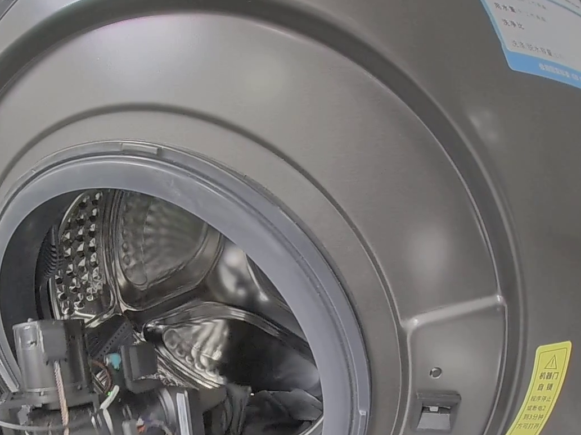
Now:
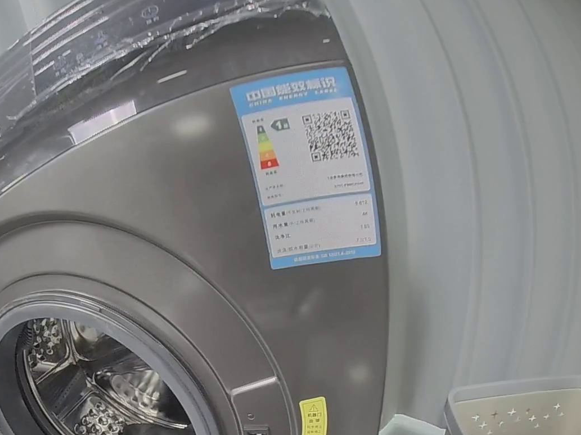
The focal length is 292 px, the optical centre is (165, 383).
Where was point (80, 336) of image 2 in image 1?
[127, 281]
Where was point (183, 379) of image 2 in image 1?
[325, 293]
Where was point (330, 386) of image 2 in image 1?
[580, 322]
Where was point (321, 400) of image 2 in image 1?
[565, 349]
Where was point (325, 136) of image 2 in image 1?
out of view
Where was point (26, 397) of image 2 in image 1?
hidden
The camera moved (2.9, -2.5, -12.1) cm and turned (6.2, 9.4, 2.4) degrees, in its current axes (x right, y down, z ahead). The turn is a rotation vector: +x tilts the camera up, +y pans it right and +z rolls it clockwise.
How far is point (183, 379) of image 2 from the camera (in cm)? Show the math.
In image 1: (325, 293)
Lens distortion: too large to triangulate
Depth: about 24.0 cm
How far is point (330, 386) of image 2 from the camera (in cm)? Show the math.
In image 1: (580, 322)
Lens distortion: too large to triangulate
Depth: about 19.2 cm
